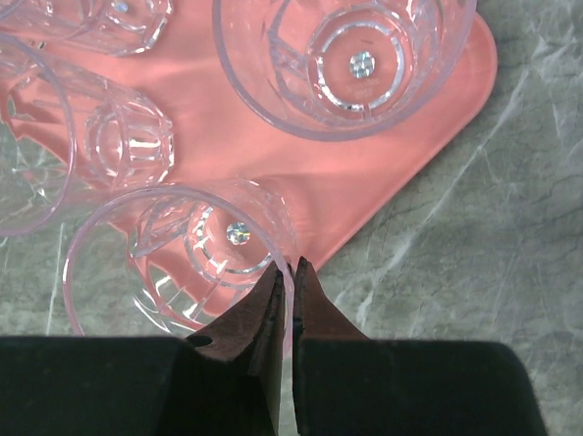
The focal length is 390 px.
Q1. Judging from the image, how far is the spot at pixel (203, 81) from the spot at pixel (188, 222)? Report lengths in cm. Leave out the unit.
A1. 8.5

Q2. Judging from the image, how far is the spot at pixel (521, 328) from the spot at pixel (326, 157)? Report lengths in cm. Leave out the unit.
A2. 14.4

Q3. Judging from the image, how far is the spot at pixel (467, 139) from the spot at pixel (412, 157)? Report lengths in cm. Leave out the unit.
A3. 3.0

Q4. Work out how far the spot at pixel (521, 328) is from the camera's viewpoint. Report lengths in cm. Leave out the unit.
A4. 20.6

Q5. How far does the camera sit from the spot at pixel (467, 139)? Report lengths in cm. Leave out the unit.
A5. 19.9

Q6. Which of the spot at pixel (188, 222) and the spot at pixel (249, 342) is at the front, depth-wise?
A6. spot at pixel (249, 342)

